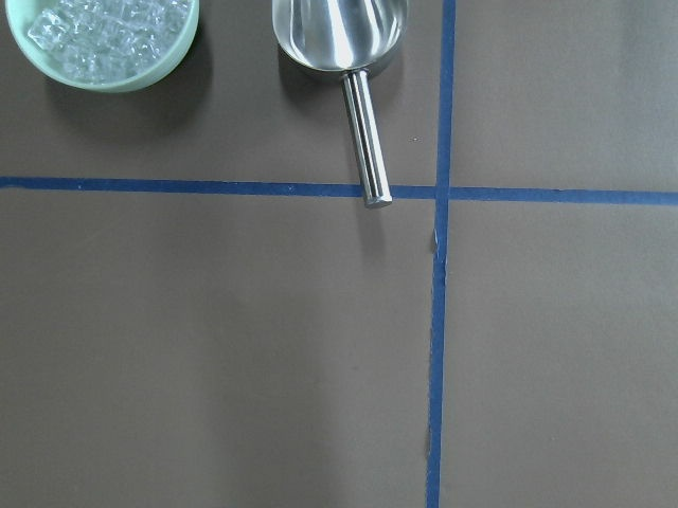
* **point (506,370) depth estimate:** 37.3 cm
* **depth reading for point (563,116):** 37.3 cm
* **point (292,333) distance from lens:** 38.1 cm
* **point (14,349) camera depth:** 39.1 cm
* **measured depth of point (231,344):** 38.3 cm
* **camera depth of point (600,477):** 36.8 cm
